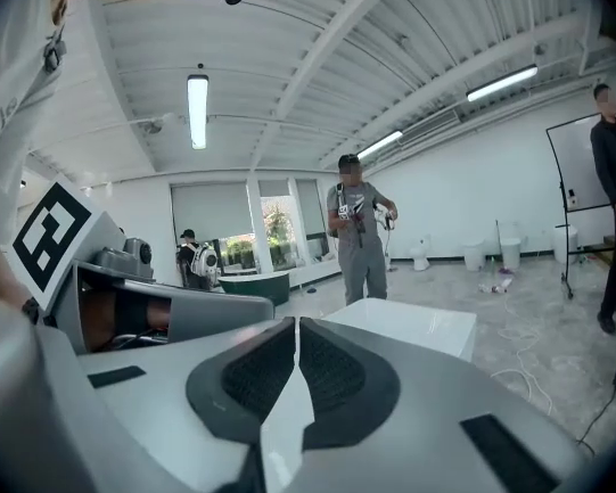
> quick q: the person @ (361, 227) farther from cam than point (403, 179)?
no
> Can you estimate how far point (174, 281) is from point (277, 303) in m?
1.88m
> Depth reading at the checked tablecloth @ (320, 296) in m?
I can't see the checked tablecloth here.
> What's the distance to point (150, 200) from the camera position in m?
2.34m
